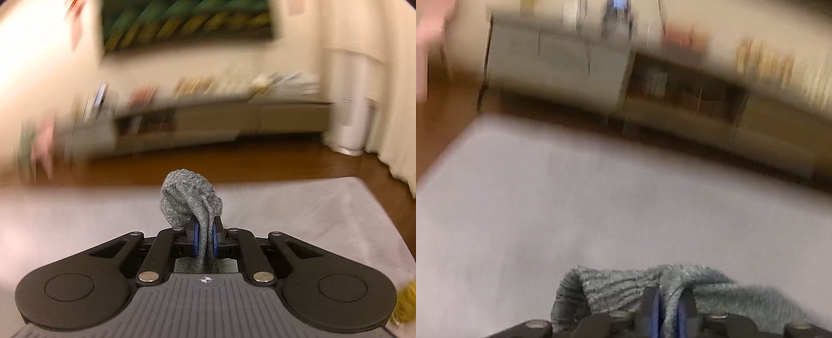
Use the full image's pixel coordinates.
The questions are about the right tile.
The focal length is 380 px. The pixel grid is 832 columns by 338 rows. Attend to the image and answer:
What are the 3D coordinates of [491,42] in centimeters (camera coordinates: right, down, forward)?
(-54.5, -52.1, 143.9)

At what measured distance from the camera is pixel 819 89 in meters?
1.687

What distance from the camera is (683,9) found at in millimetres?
1668

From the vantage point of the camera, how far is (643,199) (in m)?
0.420

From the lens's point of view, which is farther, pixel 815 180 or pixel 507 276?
pixel 815 180

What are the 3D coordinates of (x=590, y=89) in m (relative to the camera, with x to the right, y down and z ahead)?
(-0.138, -0.318, 1.504)

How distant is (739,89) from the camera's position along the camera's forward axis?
1.541m

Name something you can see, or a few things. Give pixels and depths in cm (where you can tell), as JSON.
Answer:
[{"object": "pink chair", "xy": [423, 36], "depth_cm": 151.0}, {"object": "grey desk", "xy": [524, 222], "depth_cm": 34.0}, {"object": "grey knitted garment", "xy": [635, 280]}, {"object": "low TV cabinet", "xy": [679, 91], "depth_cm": 165.1}]

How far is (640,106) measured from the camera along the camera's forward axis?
1526 mm

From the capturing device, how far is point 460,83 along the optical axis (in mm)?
1839

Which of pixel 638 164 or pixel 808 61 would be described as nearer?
pixel 638 164

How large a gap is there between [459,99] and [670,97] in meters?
0.975

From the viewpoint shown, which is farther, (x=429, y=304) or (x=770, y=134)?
(x=770, y=134)

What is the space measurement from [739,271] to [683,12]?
1.574 meters

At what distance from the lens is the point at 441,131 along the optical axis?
1398 millimetres

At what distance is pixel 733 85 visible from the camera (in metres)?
1.563

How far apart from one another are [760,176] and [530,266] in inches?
58.66

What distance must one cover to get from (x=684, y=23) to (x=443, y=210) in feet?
5.290
